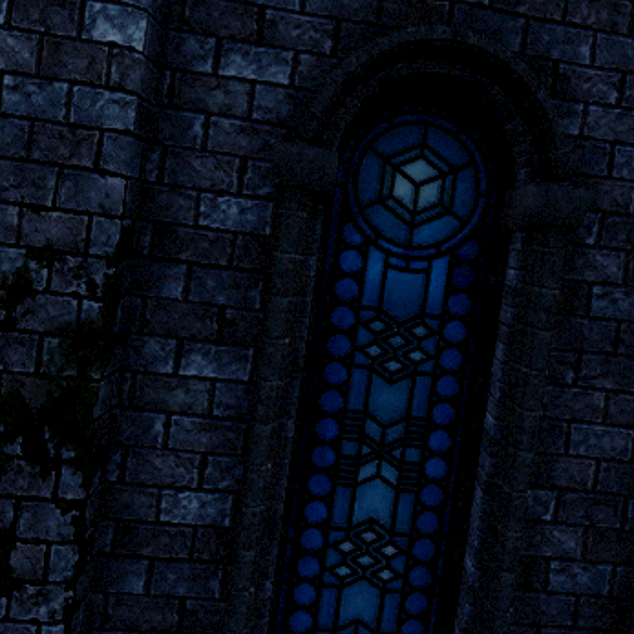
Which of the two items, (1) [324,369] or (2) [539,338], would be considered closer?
(2) [539,338]

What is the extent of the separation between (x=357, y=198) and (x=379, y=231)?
23 cm

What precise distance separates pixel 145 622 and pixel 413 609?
1525 millimetres

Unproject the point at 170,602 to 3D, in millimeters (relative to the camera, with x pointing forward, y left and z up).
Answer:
(3266, 706, -1423)

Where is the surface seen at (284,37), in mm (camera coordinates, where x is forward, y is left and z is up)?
(2845, 153, 1404)

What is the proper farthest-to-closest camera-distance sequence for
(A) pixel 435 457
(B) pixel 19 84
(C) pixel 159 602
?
(A) pixel 435 457 → (C) pixel 159 602 → (B) pixel 19 84

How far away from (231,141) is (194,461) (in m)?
1.62

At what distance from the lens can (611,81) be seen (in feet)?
9.12

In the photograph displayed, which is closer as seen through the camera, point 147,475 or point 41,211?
point 41,211

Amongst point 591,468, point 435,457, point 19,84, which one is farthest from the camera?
point 435,457

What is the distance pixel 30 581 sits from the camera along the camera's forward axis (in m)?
2.97

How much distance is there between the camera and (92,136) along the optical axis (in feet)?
8.79

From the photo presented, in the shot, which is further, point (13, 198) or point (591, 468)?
point (591, 468)

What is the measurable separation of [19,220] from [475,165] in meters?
2.35

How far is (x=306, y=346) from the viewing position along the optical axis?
132 inches

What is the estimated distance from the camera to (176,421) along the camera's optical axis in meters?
3.14

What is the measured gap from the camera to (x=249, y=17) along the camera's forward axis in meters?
2.84

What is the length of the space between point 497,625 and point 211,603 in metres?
1.45

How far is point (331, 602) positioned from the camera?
3.71 m

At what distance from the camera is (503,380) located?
9.76ft

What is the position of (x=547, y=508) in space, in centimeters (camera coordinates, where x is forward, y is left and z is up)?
(311, -125, -102)

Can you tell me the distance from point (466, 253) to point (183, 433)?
1.84 meters

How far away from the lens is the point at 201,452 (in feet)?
10.3
